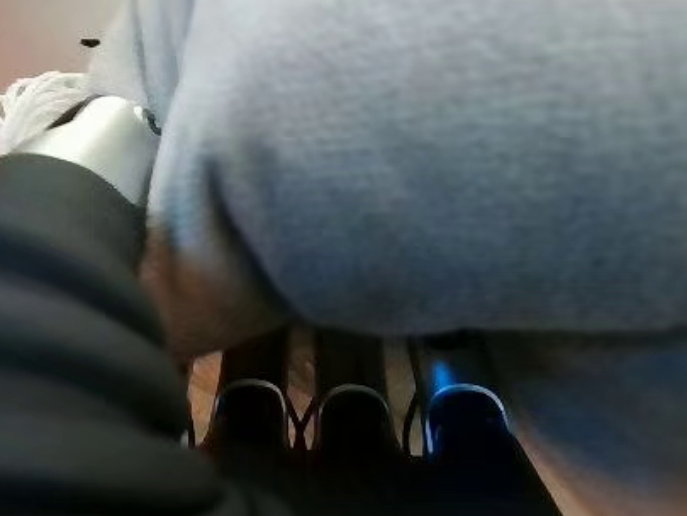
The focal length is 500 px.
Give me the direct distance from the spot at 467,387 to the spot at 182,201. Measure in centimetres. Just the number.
6.0
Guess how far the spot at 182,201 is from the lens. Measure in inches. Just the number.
3.0
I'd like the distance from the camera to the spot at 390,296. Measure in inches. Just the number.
3.0
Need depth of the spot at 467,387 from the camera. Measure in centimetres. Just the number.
9.5
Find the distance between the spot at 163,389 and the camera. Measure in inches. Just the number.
2.4
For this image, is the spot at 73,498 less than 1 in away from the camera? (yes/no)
no
